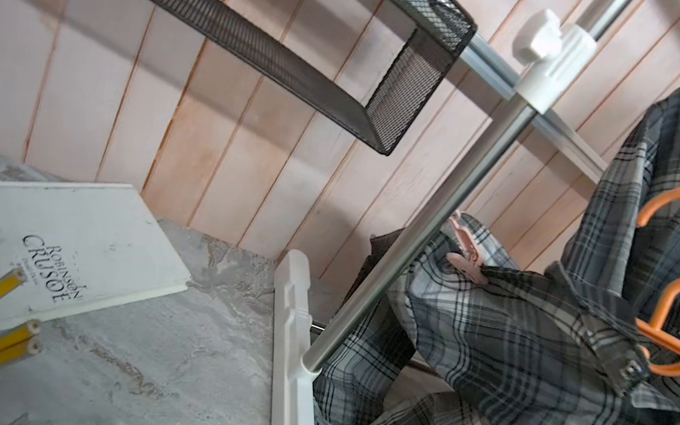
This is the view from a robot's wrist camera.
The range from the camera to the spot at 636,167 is 42 cm.
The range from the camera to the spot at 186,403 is 38 cm.
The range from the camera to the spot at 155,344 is 40 cm.
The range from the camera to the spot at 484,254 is 35 cm.
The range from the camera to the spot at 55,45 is 45 cm.
